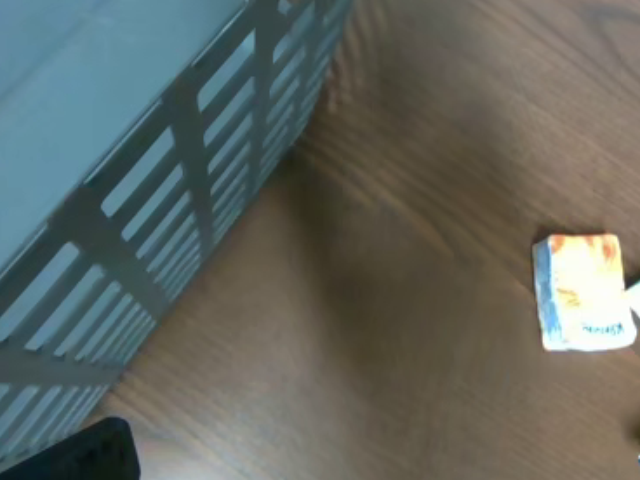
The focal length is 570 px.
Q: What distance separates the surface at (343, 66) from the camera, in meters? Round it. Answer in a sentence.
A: The distance from the camera to the surface at (343, 66) is 0.41 meters.
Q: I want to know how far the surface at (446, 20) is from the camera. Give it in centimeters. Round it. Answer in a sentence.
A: The range from the camera to the surface at (446, 20) is 43 centimeters.
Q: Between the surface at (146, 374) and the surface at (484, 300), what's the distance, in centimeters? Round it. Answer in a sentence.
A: Measured point to point, the surface at (146, 374) and the surface at (484, 300) are 21 centimeters apart.
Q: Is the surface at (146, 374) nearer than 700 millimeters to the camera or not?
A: Yes.
